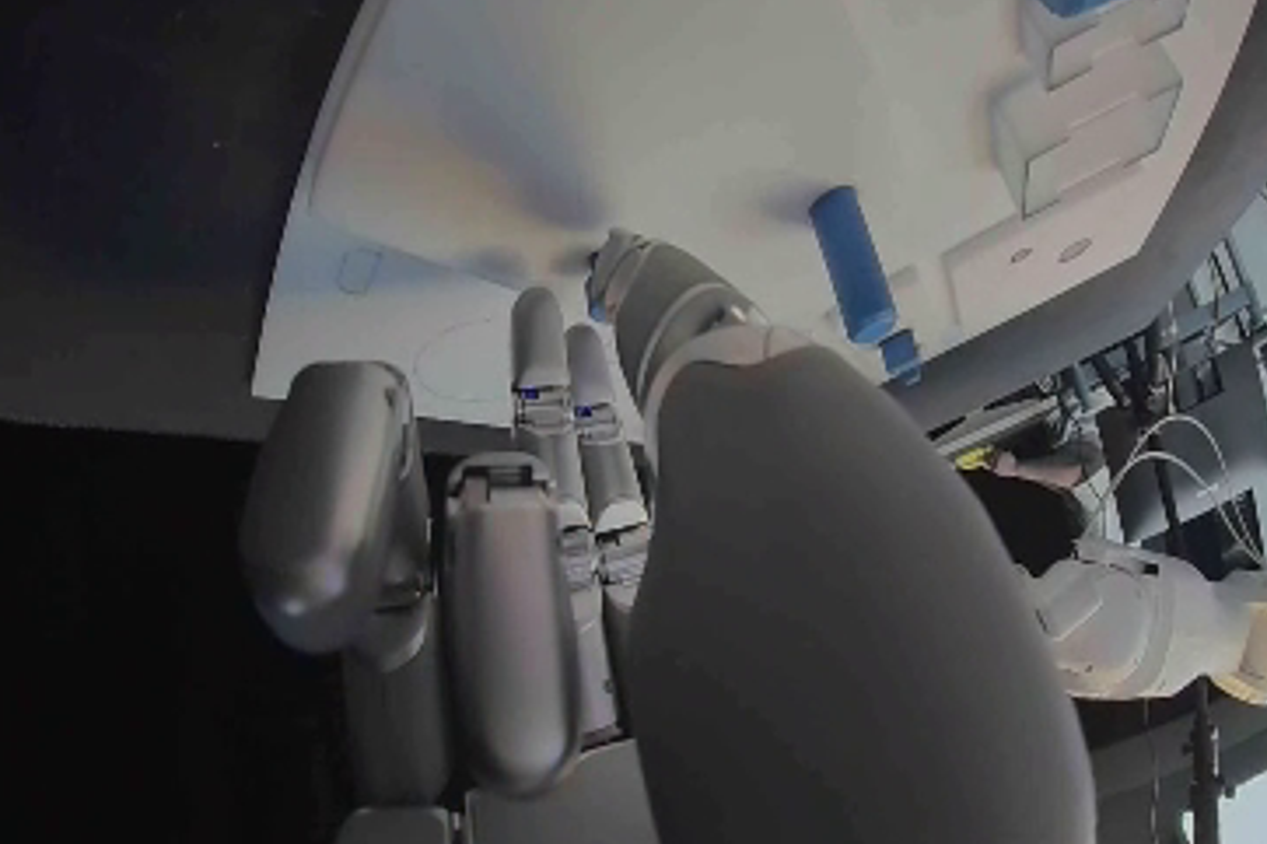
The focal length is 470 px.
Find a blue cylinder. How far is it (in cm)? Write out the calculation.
Location: (848, 246)
Edge pixels: (830, 194), (877, 337)
Size in pixels = √((877 - 830)² + (337 - 194)²) = 151 px
True size ≈ 4.0 cm
Depth = focal length · true size / size in pixels = 470 · 4.0 / 151 = 12.5 cm
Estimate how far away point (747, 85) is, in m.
0.10
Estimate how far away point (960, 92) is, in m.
0.12
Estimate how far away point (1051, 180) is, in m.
0.13
